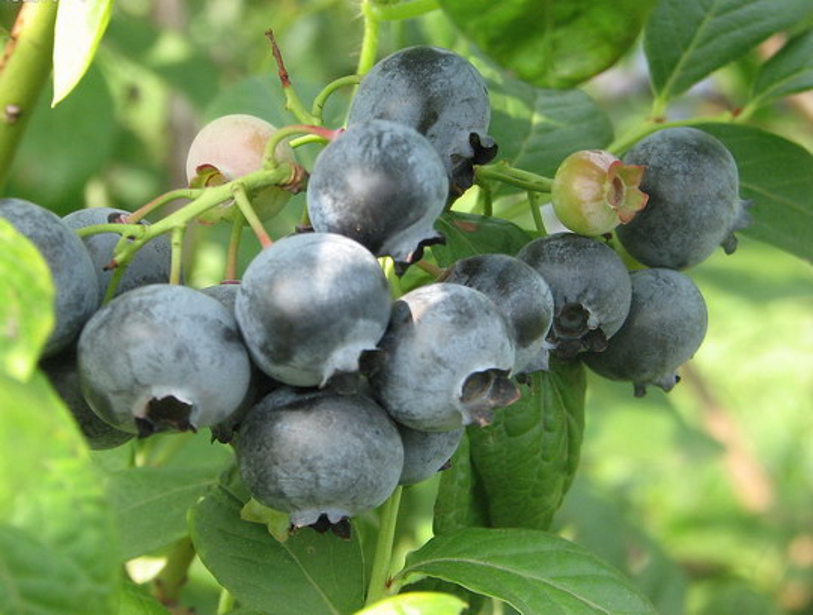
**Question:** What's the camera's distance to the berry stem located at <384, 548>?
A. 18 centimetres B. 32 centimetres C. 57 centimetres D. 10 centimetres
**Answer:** A

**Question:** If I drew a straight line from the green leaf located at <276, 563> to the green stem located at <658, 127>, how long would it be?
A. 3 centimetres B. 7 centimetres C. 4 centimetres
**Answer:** B

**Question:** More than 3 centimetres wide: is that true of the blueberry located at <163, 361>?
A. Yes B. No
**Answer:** B

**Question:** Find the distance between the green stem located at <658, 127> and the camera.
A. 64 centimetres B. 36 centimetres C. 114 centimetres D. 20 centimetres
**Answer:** D

